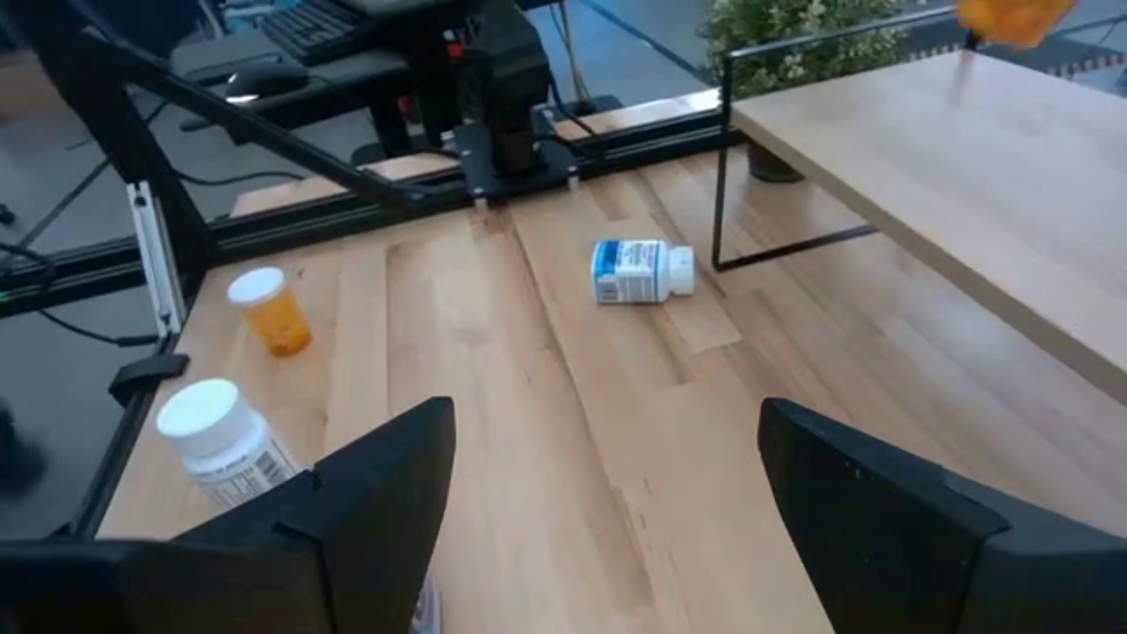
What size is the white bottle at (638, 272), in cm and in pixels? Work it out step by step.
Actual span ≈ 8.1 cm
Edge pixels: (592, 272), (692, 272)
Span in the image = 692 − 592 = 100 px
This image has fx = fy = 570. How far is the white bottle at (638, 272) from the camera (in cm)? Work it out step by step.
Depth = focal length × actual span / span in the image = 570 × 8.1 / 100 = 46.2 cm
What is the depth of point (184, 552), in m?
0.041
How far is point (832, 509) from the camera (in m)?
0.083
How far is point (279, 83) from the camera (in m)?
0.857
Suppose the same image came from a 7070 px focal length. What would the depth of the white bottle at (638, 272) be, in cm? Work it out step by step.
Depth = focal length × actual span / span in the image = 7070 × 8.1 / 100 = 572.7 cm
